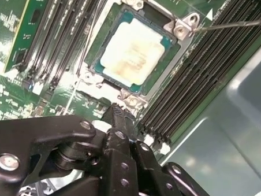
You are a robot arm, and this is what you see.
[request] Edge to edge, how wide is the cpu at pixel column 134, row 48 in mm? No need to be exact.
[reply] 44 mm
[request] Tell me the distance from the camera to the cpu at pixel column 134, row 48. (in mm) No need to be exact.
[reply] 185 mm
